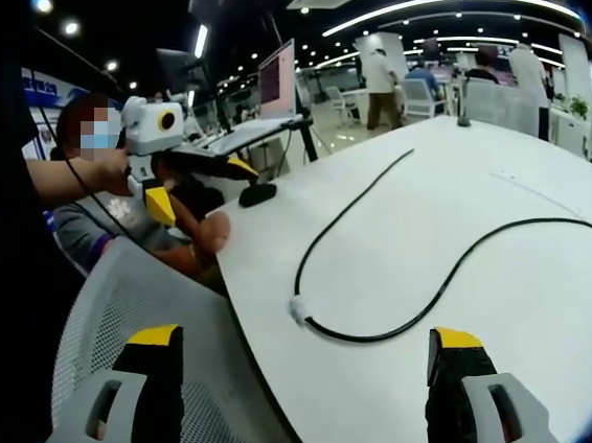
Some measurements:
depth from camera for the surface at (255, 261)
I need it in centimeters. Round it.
35 centimeters

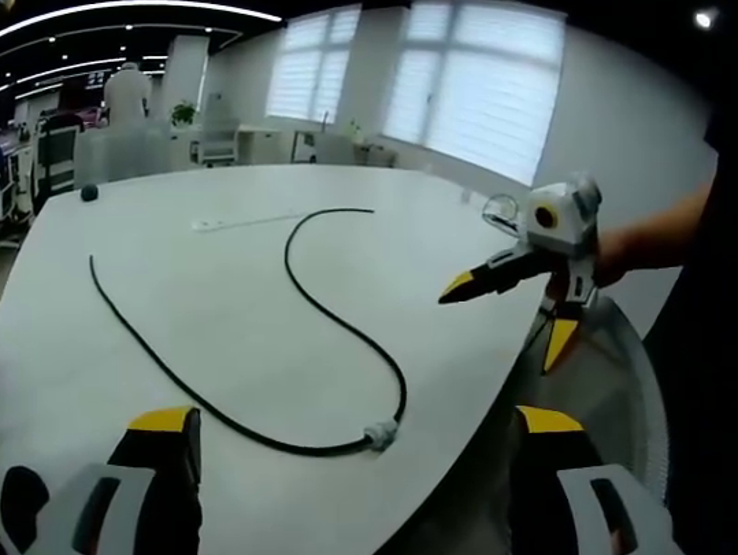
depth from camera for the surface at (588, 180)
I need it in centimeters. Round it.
21 centimeters

